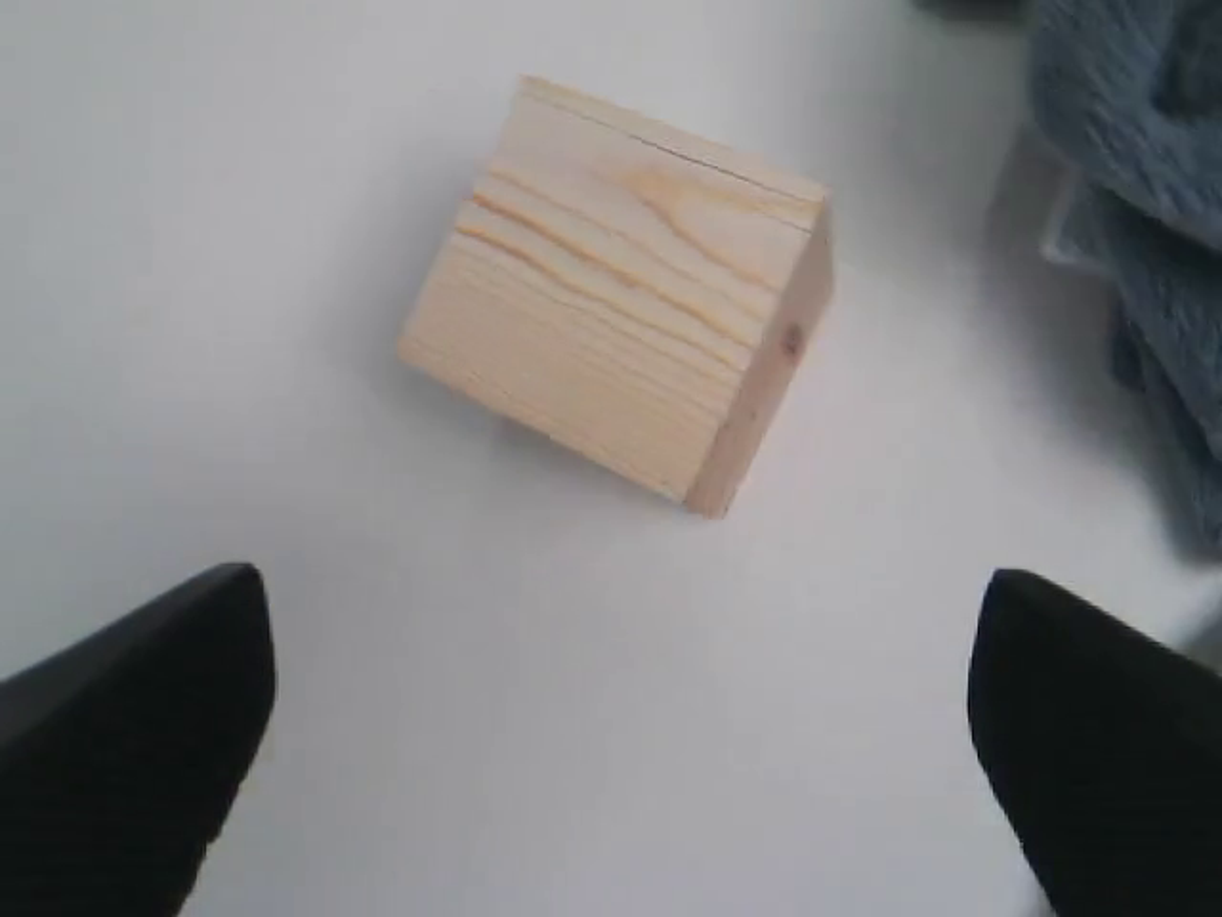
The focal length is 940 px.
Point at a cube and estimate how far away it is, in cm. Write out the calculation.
Position in the image: (623, 289)
Opposite edges: (554, 443), (700, 138)
Apparent span = sqrt((700 - 554)^2 + (443 - 138)^2) = 338 px
Real span ≈ 7.6 cm
Depth = focal length * real span / apparent span = 940 * 7.6 / 338 = 21.1 cm
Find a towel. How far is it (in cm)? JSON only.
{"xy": [1148, 209], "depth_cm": 19.5}
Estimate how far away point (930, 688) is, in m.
0.260
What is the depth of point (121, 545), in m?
0.323
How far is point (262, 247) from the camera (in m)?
0.327
